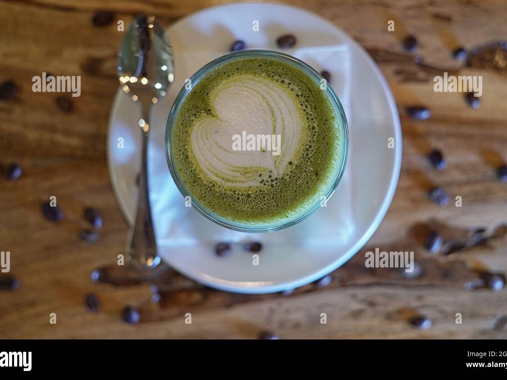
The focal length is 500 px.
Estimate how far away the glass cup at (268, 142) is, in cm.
23.9
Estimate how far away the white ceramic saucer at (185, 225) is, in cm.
25.9
